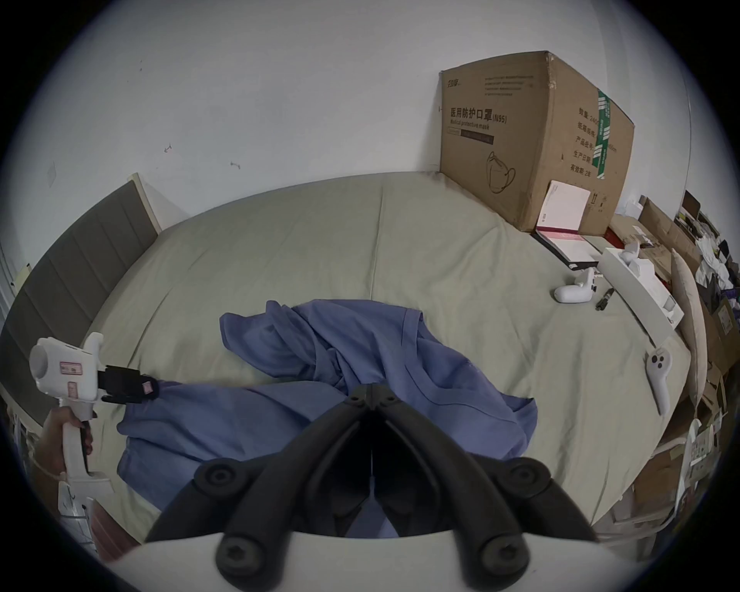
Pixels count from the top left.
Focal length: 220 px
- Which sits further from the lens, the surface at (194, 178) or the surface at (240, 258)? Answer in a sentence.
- Between the surface at (240, 258) and the surface at (194, 178), the greater distance from the camera belongs to the surface at (194, 178).
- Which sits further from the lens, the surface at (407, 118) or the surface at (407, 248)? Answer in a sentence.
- Between the surface at (407, 248) and the surface at (407, 118), the greater distance from the camera belongs to the surface at (407, 118).
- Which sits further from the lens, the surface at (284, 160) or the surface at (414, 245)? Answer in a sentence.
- Between the surface at (414, 245) and the surface at (284, 160), the greater distance from the camera belongs to the surface at (284, 160).
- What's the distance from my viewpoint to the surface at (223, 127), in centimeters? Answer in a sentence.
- The distance between the lens and the surface at (223, 127) is 60.1 centimeters.
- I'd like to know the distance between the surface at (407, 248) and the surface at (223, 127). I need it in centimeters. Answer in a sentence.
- Measured point to point, the surface at (407, 248) and the surface at (223, 127) are 94.5 centimeters apart.
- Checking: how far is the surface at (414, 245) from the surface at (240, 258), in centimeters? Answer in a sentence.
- The surface at (240, 258) lies at a distance from the surface at (414, 245) of about 39.0 centimeters.
